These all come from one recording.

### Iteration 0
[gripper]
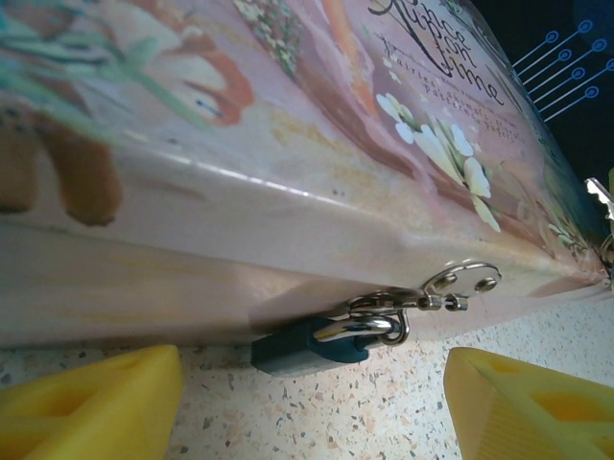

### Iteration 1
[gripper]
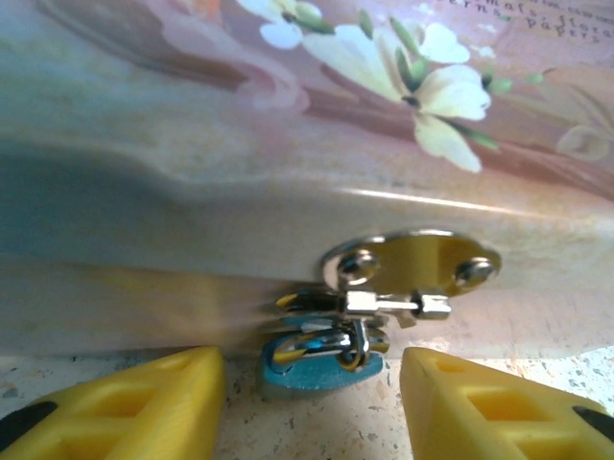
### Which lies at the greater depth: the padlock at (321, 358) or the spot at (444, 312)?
the padlock at (321, 358)

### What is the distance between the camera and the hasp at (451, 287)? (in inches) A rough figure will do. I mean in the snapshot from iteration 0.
approx. 3 inches

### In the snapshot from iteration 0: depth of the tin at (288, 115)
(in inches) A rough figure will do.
approx. 2 inches

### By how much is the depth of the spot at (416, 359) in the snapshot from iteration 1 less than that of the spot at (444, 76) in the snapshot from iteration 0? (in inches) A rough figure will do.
1 inch

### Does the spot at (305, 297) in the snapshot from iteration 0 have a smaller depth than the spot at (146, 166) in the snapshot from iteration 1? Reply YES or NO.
NO

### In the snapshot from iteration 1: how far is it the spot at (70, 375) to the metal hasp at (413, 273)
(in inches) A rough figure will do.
approx. 3 inches

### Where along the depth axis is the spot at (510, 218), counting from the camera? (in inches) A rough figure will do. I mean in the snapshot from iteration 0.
approx. 3 inches

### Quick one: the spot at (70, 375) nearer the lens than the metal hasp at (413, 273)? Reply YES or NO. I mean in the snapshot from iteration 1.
NO

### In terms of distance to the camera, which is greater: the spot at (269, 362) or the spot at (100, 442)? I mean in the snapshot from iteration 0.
the spot at (269, 362)

